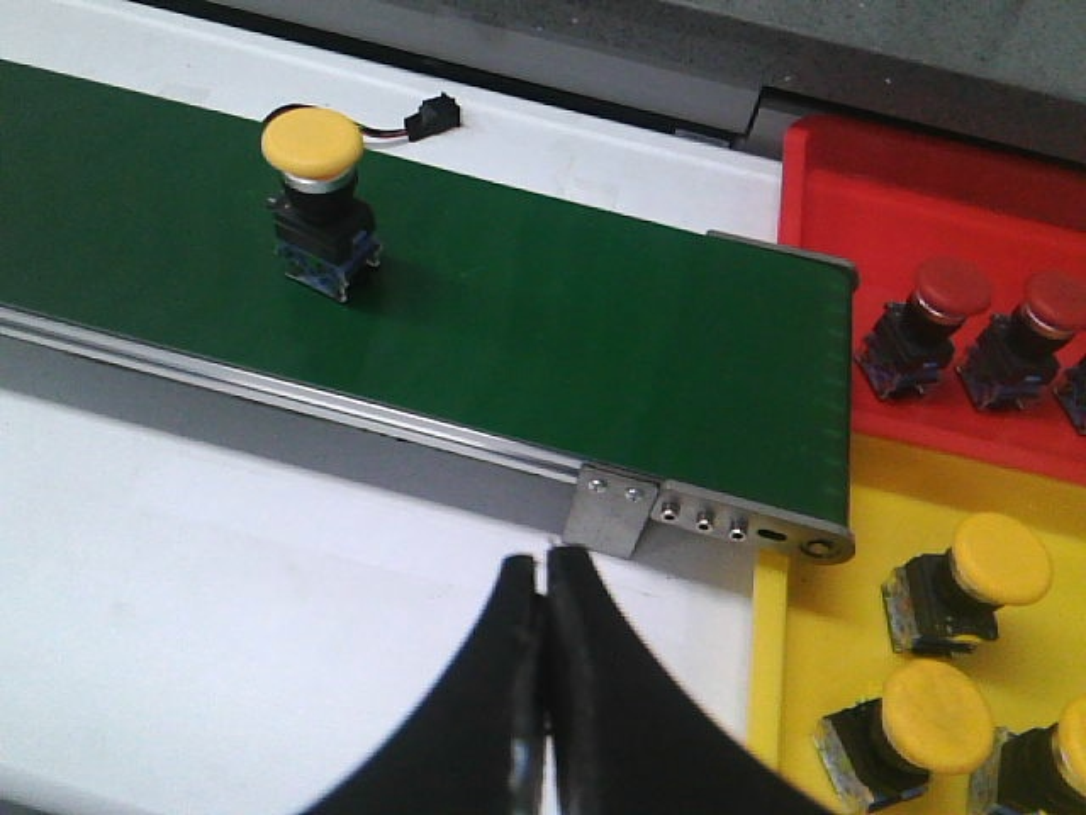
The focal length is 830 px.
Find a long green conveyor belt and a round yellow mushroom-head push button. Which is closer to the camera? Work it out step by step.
Long green conveyor belt: pixel (526, 321), depth ≈ 38.4 cm
Round yellow mushroom-head push button: pixel (1002, 561), depth ≈ 32.6 cm
Depths: 32.6 < 38.4
Closer to the camera: round yellow mushroom-head push button
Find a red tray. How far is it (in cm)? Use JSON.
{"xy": [879, 196], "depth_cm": 56.1}
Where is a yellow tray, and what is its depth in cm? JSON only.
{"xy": [913, 493], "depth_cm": 42.5}
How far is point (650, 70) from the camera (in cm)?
55.7
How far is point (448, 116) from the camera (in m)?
0.56
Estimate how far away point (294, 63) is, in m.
0.59
